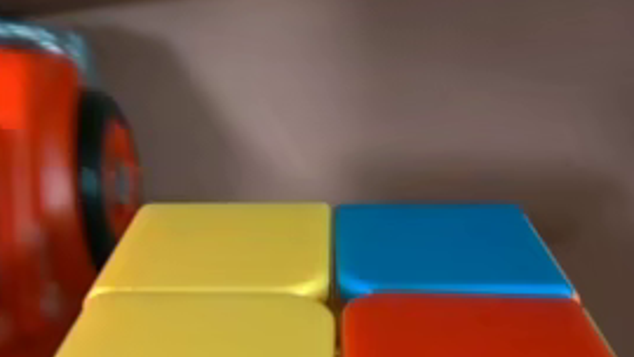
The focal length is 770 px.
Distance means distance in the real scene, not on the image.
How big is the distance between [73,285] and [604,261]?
0.350ft

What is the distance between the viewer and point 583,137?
15.8 cm

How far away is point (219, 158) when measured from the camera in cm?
15.4

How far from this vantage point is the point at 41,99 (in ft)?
0.384

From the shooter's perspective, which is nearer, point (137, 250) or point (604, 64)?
point (137, 250)

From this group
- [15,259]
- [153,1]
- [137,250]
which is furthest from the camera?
[153,1]

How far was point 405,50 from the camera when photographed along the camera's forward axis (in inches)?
6.11

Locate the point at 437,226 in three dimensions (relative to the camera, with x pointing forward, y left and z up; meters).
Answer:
(0.092, -0.015, -0.006)

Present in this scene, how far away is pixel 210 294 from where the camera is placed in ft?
0.254

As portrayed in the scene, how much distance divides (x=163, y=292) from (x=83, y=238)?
47 millimetres

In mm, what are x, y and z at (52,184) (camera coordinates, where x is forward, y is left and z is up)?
(116, 40, -1)

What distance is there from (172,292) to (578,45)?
11.2cm

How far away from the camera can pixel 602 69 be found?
15.8 centimetres

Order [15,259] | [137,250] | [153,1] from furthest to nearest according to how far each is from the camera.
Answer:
1. [153,1]
2. [15,259]
3. [137,250]

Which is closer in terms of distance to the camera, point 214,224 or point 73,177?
point 214,224

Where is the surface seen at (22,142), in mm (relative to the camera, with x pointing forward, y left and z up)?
(113, 43, 5)

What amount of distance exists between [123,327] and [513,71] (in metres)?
0.109

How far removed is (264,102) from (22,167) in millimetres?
55

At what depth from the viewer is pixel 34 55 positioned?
0.389 ft

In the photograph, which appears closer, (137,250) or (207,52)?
(137,250)

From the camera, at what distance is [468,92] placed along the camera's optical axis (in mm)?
156

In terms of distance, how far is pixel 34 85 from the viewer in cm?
11.7
